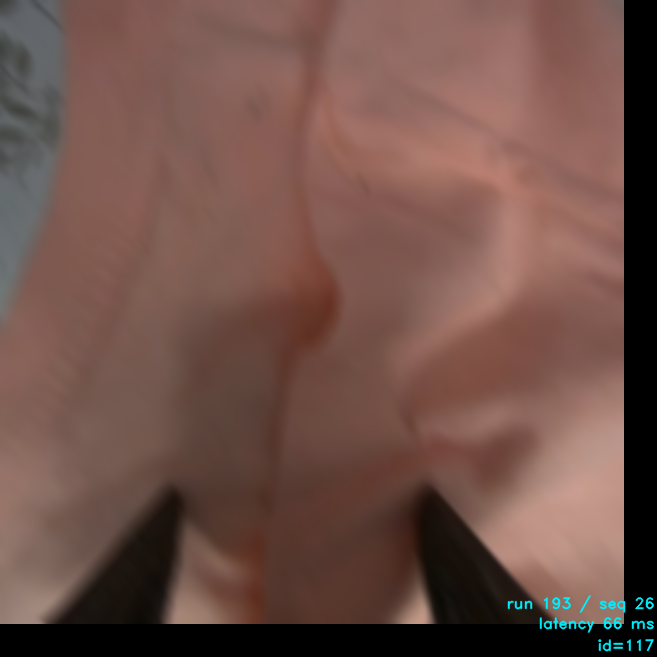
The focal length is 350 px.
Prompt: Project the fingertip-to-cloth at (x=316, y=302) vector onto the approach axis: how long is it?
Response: 1.1 inches

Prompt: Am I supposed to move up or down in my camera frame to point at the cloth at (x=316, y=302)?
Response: Up

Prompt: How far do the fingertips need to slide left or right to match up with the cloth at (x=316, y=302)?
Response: Right: 0.3 inches

